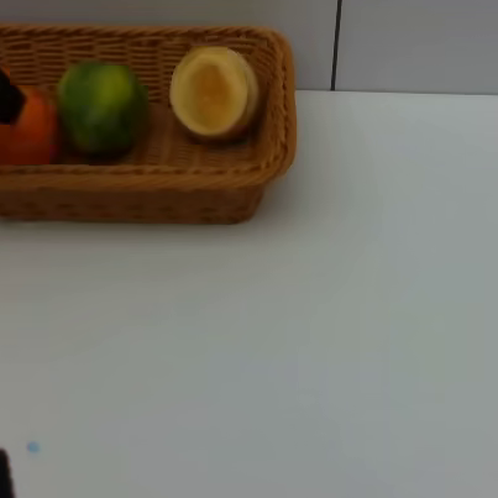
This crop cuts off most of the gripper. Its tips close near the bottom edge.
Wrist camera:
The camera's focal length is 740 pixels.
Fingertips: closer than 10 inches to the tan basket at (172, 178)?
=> No
